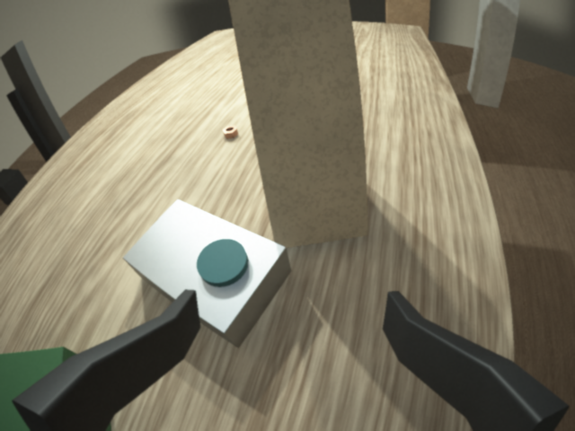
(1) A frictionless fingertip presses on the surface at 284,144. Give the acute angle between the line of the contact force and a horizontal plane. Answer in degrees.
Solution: 20 deg
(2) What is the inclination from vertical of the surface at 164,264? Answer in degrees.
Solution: 90 deg
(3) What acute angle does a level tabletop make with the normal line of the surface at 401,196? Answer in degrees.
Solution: 90 deg
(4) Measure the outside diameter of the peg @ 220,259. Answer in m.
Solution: 0.040 meters
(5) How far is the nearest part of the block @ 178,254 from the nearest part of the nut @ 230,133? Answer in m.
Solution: 0.155 meters
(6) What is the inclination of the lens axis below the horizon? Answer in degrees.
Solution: 48 deg
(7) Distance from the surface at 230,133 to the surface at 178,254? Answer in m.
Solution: 0.222 meters
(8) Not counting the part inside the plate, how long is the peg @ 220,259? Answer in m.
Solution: 0.007 meters
